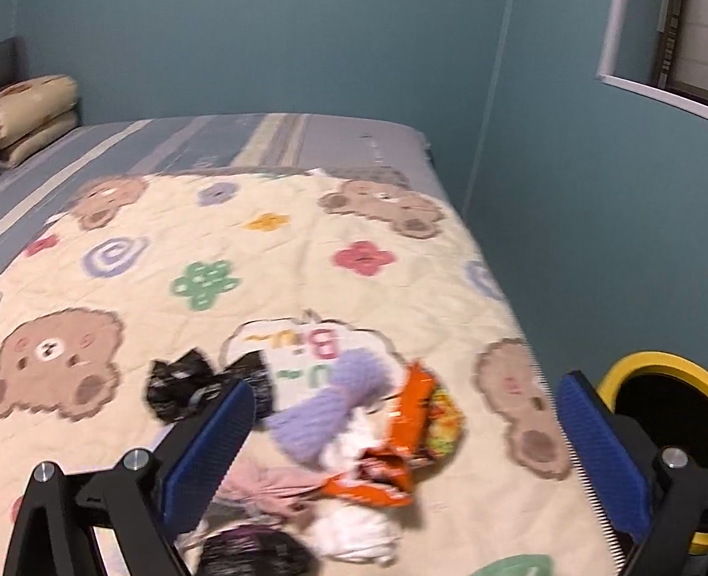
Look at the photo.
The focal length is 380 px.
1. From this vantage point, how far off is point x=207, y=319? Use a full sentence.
Point x=207, y=319 appears at a camera distance of 0.431 meters.
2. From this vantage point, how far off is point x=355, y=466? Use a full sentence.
Point x=355, y=466 appears at a camera distance of 0.277 meters.
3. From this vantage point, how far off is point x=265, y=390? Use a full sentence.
Point x=265, y=390 appears at a camera distance of 0.352 meters.
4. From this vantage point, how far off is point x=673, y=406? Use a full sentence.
Point x=673, y=406 appears at a camera distance of 0.351 meters.
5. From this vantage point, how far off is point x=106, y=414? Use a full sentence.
Point x=106, y=414 appears at a camera distance of 0.312 meters.
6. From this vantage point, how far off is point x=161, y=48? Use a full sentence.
Point x=161, y=48 appears at a camera distance of 1.328 meters.
